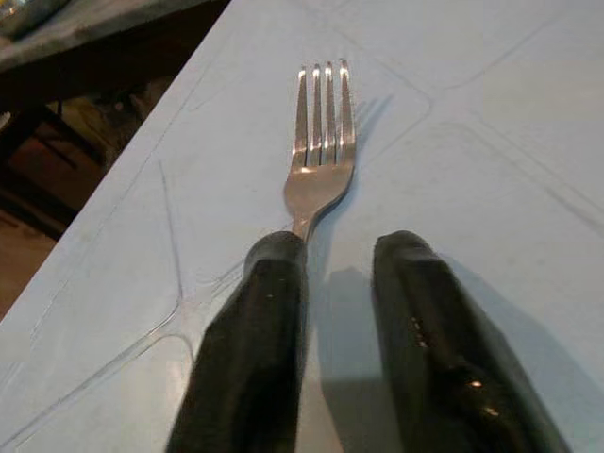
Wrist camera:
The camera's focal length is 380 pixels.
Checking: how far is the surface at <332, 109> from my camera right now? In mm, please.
approximately 160 millimetres
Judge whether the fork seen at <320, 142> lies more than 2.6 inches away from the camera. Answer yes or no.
yes
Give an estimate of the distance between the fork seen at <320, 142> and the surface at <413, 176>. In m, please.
approximately 0.043 metres
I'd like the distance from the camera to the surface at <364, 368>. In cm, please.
approximately 9.1 centimetres
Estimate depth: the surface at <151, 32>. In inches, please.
approximately 16.1 inches
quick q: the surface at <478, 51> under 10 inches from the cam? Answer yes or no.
yes
